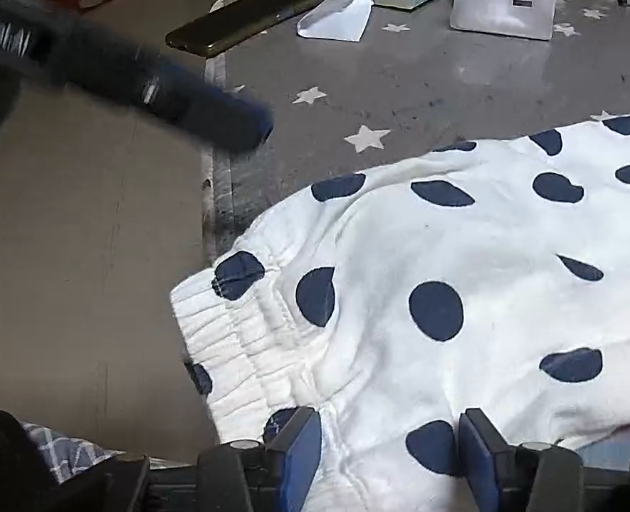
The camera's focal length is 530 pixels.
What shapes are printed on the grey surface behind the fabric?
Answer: Pale, five-pointed stars
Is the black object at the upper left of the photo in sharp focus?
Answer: No, the black object at the upper left appears blurred.
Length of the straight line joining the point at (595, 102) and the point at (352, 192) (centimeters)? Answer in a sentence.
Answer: A straight line from the point at (595, 102) to the point at (352, 192) would be 22.3 cm long.
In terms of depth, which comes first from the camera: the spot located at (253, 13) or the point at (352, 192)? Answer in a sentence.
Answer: Of the spot located at (253, 13) and the point at (352, 192), the camera is closer to the point at (352, 192).
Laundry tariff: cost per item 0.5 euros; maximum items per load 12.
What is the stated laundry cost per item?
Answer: The stated laundry cost is 0.5 euros per item.
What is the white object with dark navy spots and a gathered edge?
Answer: It is a piece of cloth that appears to be a garment with an elasticated edge.
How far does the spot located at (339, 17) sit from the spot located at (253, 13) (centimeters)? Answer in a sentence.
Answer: Taking depth into account, the spot located at (253, 13) and the spot located at (339, 17) are 9.8 cm apart.
